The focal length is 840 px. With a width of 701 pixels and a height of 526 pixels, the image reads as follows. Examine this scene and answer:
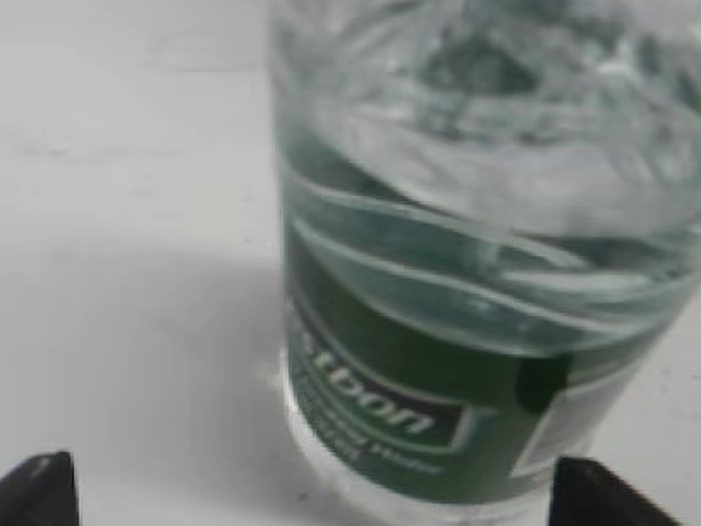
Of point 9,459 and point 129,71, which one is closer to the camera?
point 9,459

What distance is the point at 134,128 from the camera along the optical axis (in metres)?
0.25

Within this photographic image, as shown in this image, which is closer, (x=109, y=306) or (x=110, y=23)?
(x=109, y=306)

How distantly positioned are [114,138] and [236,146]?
3.7 cm

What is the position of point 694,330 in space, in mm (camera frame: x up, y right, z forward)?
(-17, 84, 214)

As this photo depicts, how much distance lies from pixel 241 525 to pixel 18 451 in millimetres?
57

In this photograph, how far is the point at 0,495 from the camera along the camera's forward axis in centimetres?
10.0

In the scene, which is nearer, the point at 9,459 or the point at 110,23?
the point at 9,459

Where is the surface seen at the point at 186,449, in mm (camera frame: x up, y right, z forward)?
(-44, -38, 194)

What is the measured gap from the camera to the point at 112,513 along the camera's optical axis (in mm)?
186

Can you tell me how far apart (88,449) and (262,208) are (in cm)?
8.0

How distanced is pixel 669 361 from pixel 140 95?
0.17m

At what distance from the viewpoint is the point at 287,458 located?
0.632 feet

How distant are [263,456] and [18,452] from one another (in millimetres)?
58

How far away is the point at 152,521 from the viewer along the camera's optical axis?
0.18 m

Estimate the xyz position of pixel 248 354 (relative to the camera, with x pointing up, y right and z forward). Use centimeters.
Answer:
(-2.3, -2.5, 20.8)

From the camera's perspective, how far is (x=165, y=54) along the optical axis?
26.9 cm

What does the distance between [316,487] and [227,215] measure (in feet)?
0.27

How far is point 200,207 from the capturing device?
23.5 cm

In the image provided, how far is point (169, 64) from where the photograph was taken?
266 mm

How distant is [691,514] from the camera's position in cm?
18.7
